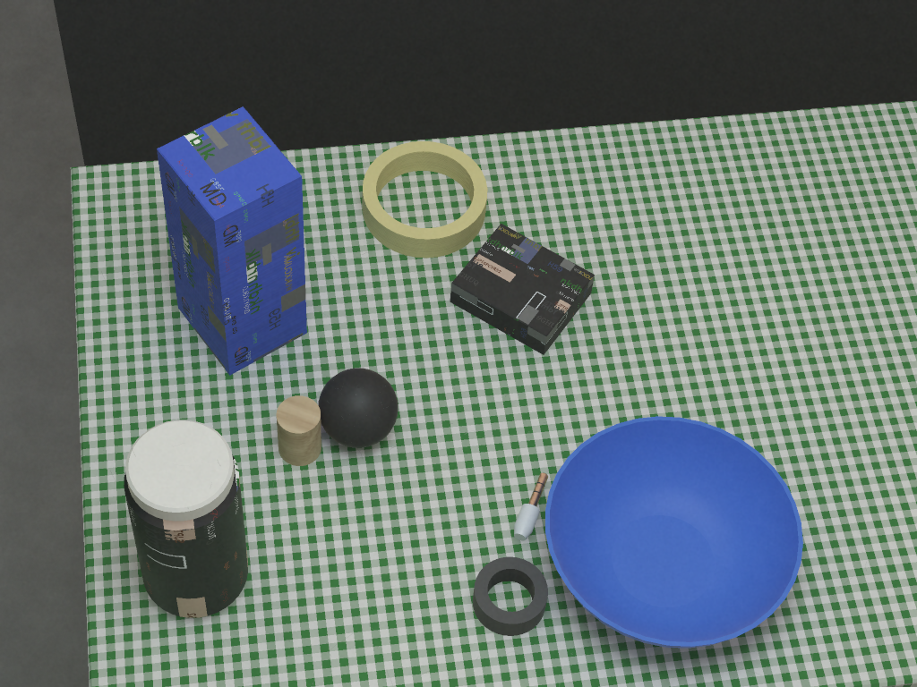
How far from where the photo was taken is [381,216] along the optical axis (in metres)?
1.39

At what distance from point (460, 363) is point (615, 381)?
11.6 centimetres

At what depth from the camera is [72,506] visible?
224.9 cm

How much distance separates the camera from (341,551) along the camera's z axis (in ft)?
4.12

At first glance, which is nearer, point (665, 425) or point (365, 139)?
point (665, 425)

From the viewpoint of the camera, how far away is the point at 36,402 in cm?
233.0

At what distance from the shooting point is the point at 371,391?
1263 millimetres

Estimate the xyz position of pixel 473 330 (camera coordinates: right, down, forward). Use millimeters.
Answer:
(11, -10, 1363)

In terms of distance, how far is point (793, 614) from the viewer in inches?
49.01

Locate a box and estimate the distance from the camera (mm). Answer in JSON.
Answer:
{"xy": [235, 238], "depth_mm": 1204}

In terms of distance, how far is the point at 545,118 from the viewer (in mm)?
1766

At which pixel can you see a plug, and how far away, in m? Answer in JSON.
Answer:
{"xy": [529, 511], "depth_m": 1.264}

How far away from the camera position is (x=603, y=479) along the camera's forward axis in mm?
1270

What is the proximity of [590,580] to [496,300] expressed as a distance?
0.760ft

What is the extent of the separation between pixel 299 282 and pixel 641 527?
29.8 cm

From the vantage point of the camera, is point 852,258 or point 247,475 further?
point 852,258

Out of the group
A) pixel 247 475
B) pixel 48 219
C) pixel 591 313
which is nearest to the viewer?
pixel 247 475

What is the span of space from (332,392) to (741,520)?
0.30m

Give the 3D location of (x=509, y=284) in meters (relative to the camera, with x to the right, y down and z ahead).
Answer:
(0.038, -0.045, 1.356)
